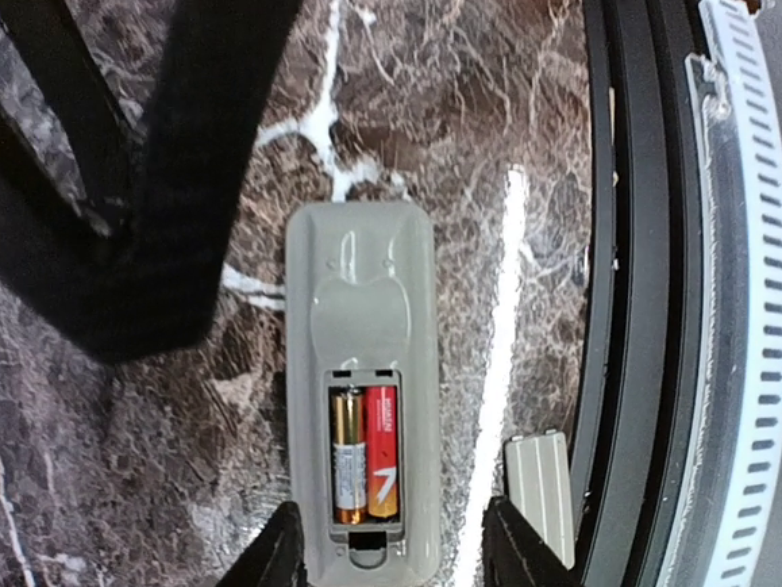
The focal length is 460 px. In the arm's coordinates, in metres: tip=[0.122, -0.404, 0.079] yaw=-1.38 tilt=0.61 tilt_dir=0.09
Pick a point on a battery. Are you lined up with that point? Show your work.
Battery: at (382, 436)
Going straight down, the gripper lands at: (384, 475)
Offset right in the picture ≈ 0.000 m
Offset up in the picture ≈ 0.013 m
Picture right, in the arm's axes = (cos(yaw), sin(yaw)) = (cos(-1.38), sin(-1.38)) = (0.190, -0.982)
Picture up, in the arm's axes = (-sin(yaw), cos(yaw)) = (0.982, 0.190)
Move = offset right · picture right + offset up · picture up = 0.000 · (0.190, -0.982) + 0.013 · (0.982, 0.190) = (0.013, 0.002) m
New position = tip + move = (0.122, -0.404) + (0.013, 0.002) = (0.135, -0.402) m
Distance to move = √(0.013² + 0.002²) = 0.013 m
Lined up (within 0.02 m)? 0.013 < 0.02, so yes
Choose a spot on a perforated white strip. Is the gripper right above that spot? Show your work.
Perforated white strip: at (734, 35)
Going straight down, the gripper lands at: (384, 475)
Offset right in the picture ≈ 0.205 m
Offset up in the picture ≈ 0.205 m
Picture right, in the arm's axes = (cos(yaw), sin(yaw)) = (cos(-1.38), sin(-1.38)) = (0.190, -0.982)
Picture up, in the arm's axes = (-sin(yaw), cos(yaw)) = (0.982, 0.190)
Move = offset right · picture right + offset up · picture up = 0.205 · (0.190, -0.982) + 0.205 · (0.982, 0.190) = (0.240, -0.162) m
New position = tip + move = (0.122, -0.404) + (0.240, -0.162) = (0.362, -0.566) m
Distance to move = √(0.240² + (-0.162)²) = 0.290 m
Lined up (within 0.02 m)? 0.290 ≥ 0.02, so no
